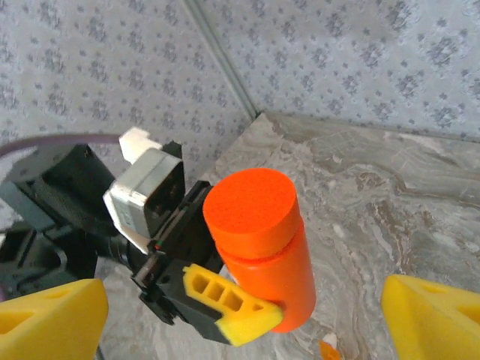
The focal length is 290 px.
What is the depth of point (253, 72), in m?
0.824
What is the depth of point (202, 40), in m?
0.797
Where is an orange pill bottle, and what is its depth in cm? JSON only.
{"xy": [252, 217], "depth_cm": 14.3}
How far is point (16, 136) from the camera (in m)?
0.601
